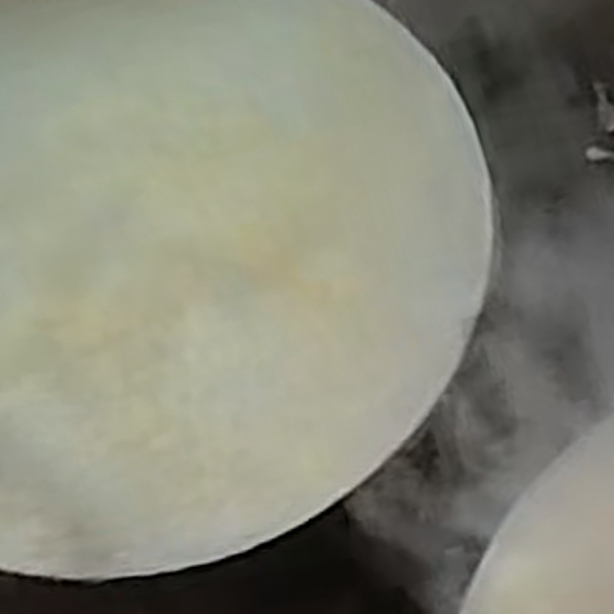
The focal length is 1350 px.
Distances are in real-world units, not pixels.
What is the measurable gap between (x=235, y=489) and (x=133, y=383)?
7.4cm

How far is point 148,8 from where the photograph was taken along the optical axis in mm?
773

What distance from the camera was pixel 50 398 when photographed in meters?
0.650

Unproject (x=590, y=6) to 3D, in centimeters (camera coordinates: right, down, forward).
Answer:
(19.0, -20.3, 92.5)

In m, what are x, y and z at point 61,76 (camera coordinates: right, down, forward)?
(-0.137, -0.128, 0.748)

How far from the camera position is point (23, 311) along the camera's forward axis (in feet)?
2.200

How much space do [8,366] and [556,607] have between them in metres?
0.282

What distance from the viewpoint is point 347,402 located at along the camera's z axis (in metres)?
0.663

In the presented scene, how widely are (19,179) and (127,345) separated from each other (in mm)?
115

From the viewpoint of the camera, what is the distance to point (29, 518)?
633 millimetres

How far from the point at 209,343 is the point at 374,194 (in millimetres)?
124

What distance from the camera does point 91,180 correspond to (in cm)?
71.4

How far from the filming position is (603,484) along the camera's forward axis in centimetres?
62.8

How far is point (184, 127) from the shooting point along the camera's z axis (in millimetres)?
734

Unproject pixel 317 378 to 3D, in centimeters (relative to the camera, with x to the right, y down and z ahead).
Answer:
(0.5, 3.5, 66.8)

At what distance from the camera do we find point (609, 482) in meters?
0.628

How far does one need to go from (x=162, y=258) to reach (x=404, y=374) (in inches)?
5.44

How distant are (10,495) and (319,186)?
0.750 feet
